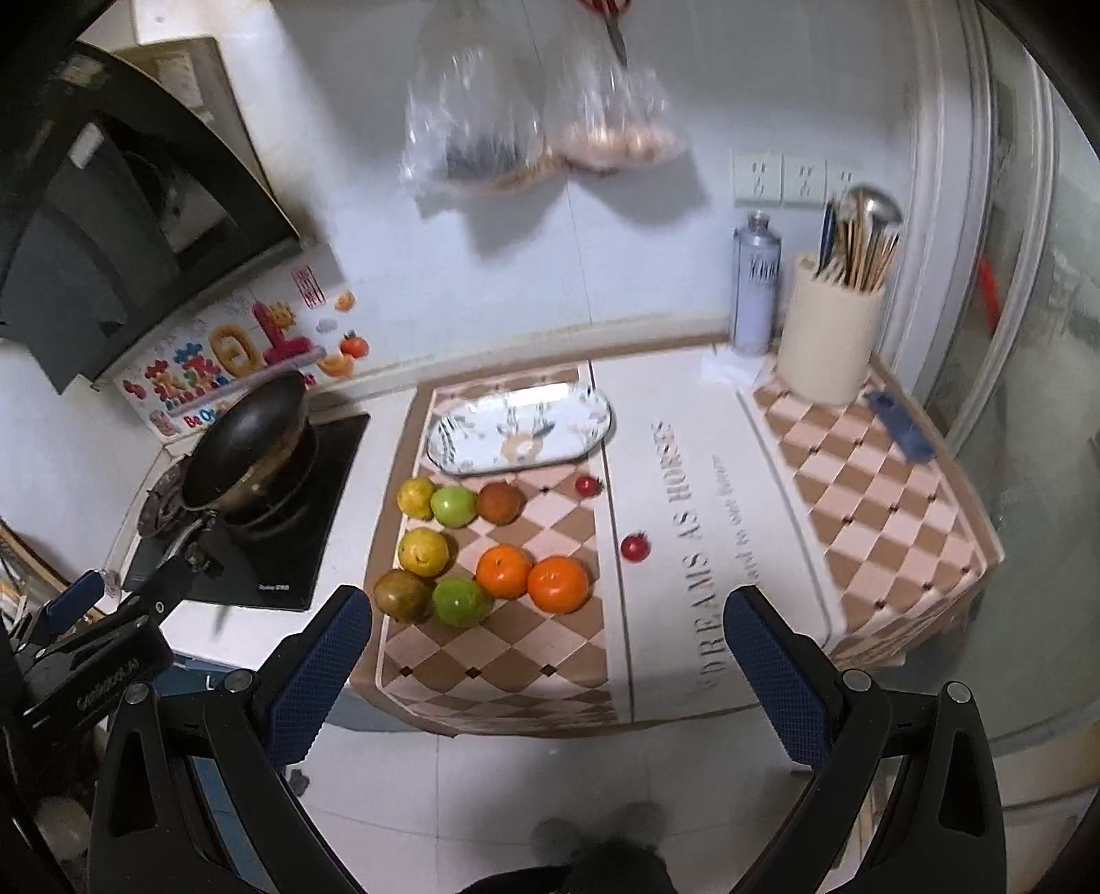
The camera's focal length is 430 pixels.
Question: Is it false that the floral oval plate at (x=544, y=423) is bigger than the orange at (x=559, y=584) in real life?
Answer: No

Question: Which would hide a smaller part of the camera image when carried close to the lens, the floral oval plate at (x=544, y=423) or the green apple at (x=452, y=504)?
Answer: The green apple

